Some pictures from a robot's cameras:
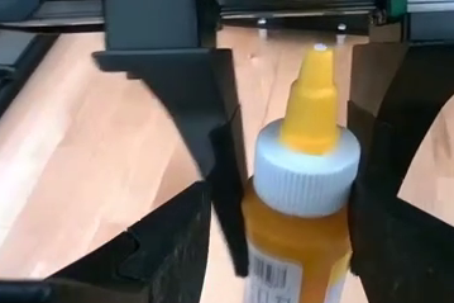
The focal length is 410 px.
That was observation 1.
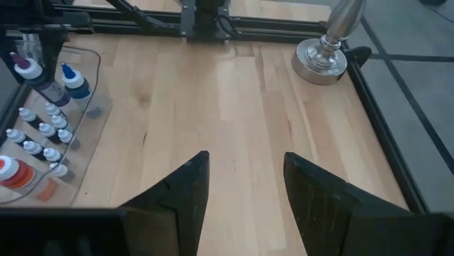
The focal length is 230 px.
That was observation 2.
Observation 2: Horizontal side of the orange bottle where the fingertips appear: right
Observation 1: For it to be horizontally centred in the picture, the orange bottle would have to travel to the left.
